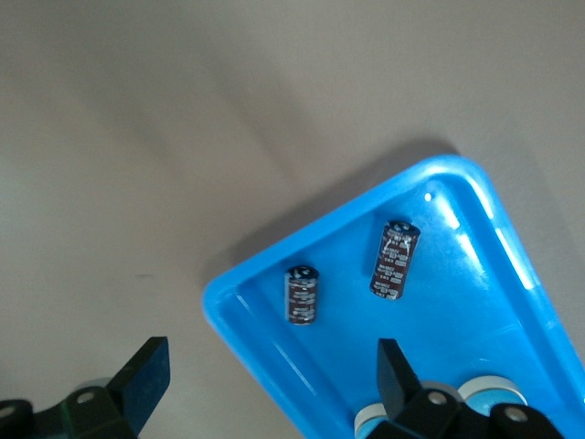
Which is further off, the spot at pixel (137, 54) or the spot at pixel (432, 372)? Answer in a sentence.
The spot at pixel (432, 372) is farther.

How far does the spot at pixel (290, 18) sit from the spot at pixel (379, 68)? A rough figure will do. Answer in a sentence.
That's roughly 77 millimetres.

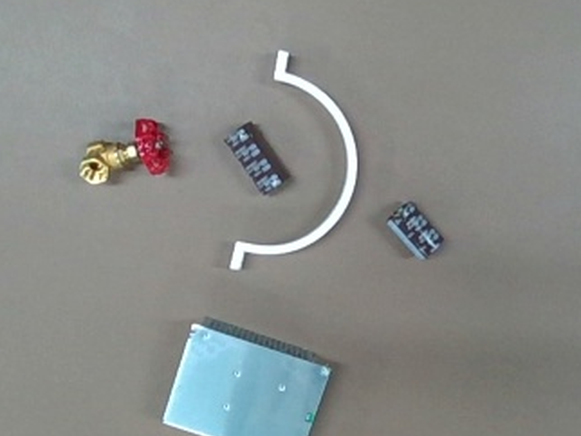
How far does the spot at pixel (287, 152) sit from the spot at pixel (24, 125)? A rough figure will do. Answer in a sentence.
That's roughly 244 millimetres.

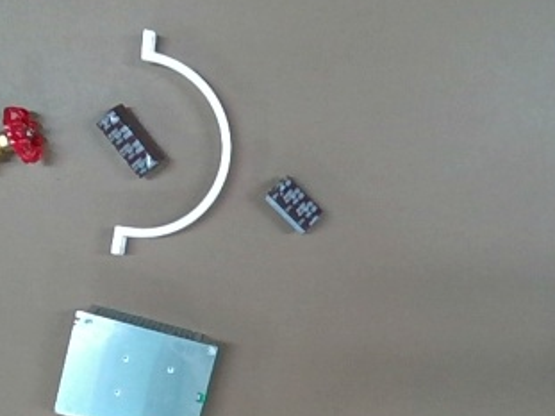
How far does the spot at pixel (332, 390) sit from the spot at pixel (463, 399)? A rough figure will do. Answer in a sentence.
That's roughly 127 millimetres.

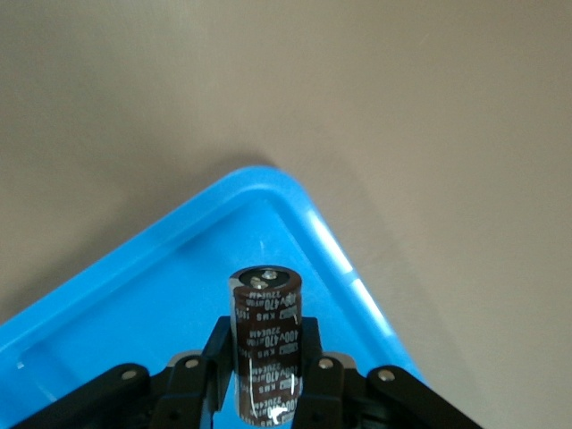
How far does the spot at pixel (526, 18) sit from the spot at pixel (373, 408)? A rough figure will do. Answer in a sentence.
That's roughly 288 millimetres.

